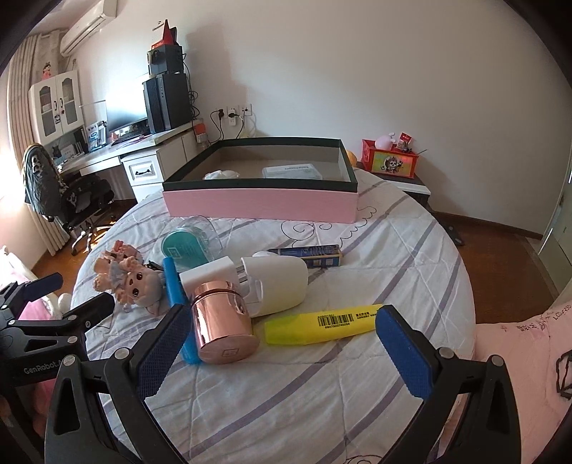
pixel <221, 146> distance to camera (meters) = 0.462
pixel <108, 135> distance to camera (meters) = 1.346
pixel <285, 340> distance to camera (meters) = 0.158
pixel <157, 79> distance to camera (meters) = 0.830
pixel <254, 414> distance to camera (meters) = 0.117
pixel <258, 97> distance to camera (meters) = 1.174
